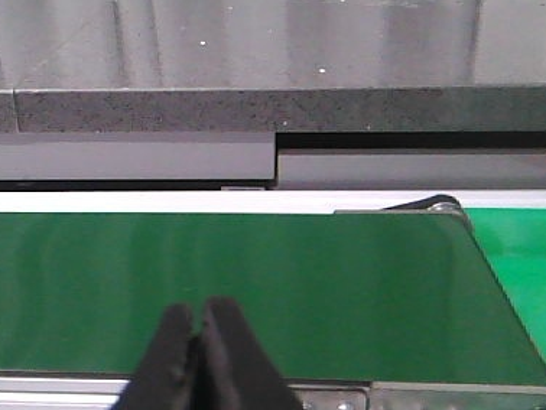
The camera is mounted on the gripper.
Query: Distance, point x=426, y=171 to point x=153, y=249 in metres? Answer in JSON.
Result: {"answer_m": 0.314}
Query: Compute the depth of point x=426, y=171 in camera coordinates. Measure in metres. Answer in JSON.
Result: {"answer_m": 0.633}
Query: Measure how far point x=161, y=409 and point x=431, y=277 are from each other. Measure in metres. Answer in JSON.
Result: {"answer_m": 0.309}
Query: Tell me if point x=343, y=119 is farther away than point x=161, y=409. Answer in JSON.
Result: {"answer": true}
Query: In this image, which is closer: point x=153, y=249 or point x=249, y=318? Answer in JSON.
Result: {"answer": "point x=249, y=318"}
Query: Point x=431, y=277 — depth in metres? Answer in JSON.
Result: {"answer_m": 0.376}
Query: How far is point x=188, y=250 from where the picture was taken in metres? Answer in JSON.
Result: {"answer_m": 0.395}
